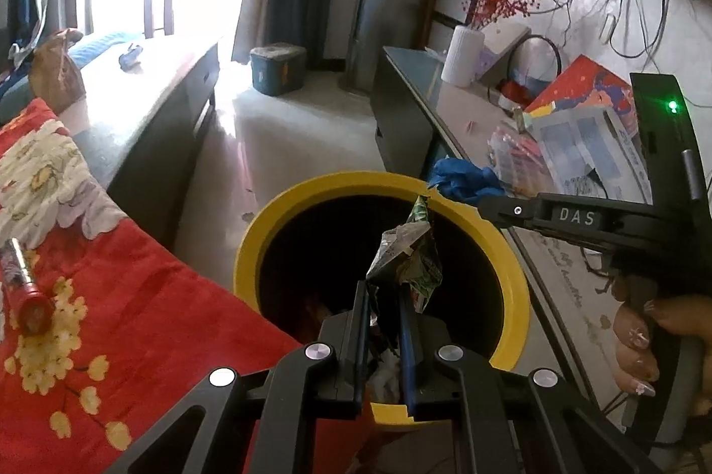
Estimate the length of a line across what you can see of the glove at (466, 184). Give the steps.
True size ≈ 3.1 cm
Opposite edges: (460, 203), (473, 164)
Size in pixels = sqrt((473 - 460)^2 + (203 - 164)^2) = 41 px
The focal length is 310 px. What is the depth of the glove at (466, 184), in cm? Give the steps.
Depth = focal length * true size / size in pixels = 310 * 3.1 / 41 = 23.4 cm
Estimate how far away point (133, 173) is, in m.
0.470
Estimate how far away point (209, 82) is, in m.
1.125
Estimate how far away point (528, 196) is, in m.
0.524
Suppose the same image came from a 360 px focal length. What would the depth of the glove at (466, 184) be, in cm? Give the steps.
Depth = focal length * true size / size in pixels = 360 * 3.1 / 41 = 27.2 cm
